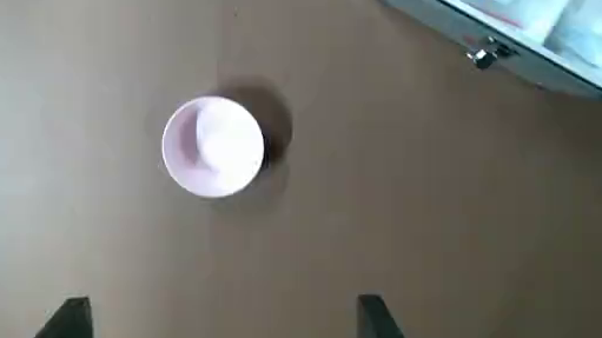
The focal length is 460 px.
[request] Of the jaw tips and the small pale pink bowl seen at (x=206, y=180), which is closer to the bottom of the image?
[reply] the jaw tips
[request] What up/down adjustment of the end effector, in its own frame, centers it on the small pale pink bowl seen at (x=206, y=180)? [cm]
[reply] 4.3 centimeters down
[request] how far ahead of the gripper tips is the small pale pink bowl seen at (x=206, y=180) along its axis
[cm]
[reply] ~41.2 centimeters
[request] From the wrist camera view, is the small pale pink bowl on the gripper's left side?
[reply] yes
